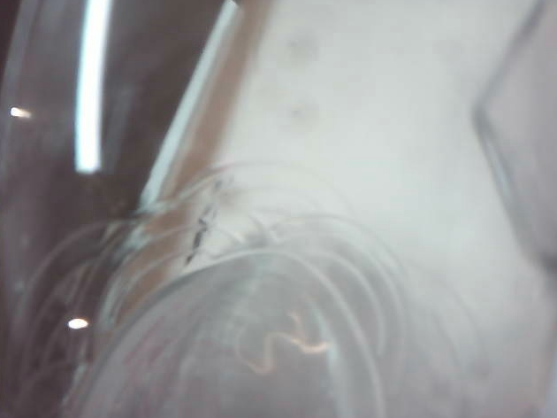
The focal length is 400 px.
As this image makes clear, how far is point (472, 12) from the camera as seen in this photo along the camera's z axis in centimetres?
23.3

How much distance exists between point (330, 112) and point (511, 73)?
124 millimetres

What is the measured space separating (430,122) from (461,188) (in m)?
0.049

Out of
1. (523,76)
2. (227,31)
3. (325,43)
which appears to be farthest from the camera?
(227,31)

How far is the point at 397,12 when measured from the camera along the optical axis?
28.8 centimetres

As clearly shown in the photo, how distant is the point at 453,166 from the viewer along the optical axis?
0.646 ft

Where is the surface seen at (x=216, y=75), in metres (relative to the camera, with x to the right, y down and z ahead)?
(-0.077, -0.165, 0.502)

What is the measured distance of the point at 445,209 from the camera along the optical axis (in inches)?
7.48

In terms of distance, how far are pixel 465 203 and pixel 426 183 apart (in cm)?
2.5

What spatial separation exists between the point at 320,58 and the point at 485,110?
0.581 feet

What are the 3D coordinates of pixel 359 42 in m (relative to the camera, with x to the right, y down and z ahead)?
(0.062, -0.127, 0.307)

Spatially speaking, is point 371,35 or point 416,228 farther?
point 371,35

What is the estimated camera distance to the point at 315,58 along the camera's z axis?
0.347 meters

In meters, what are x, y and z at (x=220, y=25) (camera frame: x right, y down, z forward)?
(-0.075, -0.237, 0.523)

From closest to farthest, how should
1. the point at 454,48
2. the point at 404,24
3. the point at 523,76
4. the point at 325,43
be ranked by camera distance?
the point at 523,76 → the point at 454,48 → the point at 404,24 → the point at 325,43

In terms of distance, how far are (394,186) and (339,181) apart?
1.73 inches

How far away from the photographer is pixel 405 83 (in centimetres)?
24.9

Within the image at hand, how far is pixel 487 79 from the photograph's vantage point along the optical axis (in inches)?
8.07

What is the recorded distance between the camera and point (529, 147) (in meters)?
0.175

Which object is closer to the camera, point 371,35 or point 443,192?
point 443,192

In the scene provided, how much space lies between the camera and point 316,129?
0.978 ft

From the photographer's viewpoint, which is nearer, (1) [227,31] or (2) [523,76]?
(2) [523,76]

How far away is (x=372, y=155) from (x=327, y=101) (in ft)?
0.267
